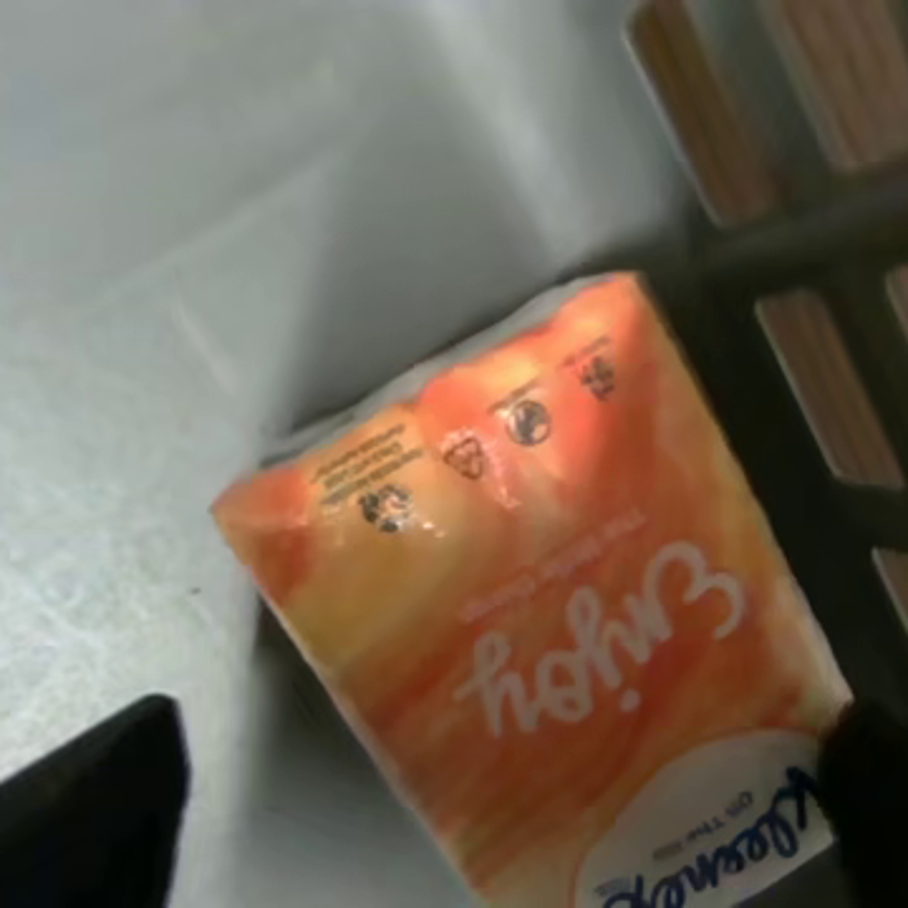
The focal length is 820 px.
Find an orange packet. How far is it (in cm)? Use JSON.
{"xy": [508, 553], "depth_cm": 8.5}
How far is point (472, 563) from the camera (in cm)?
8.5
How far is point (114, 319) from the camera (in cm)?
10.6
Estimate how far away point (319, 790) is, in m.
0.116
